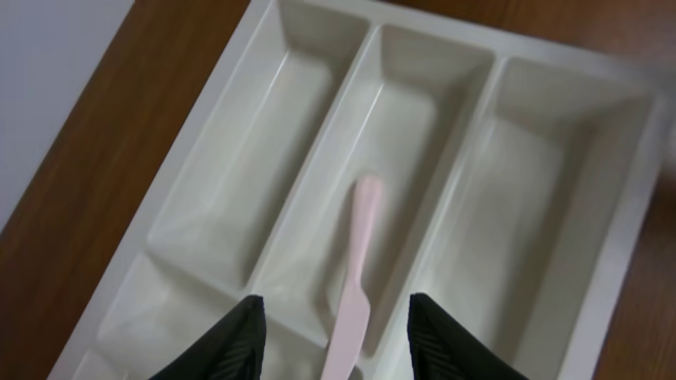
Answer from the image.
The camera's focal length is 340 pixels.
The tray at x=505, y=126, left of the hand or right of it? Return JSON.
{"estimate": "right"}
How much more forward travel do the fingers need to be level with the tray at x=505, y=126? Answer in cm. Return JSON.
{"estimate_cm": 21.0}
